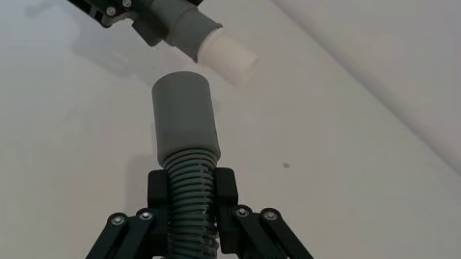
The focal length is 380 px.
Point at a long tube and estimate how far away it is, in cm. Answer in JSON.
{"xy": [188, 187], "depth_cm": 15.9}
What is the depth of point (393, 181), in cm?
34.7
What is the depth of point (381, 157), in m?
0.360
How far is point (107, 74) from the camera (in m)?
0.328
